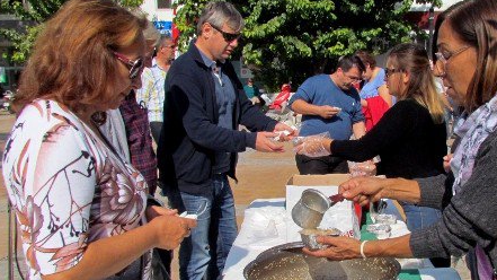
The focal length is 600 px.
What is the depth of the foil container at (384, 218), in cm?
332.0
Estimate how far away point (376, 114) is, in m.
5.750
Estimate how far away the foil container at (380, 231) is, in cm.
311.3
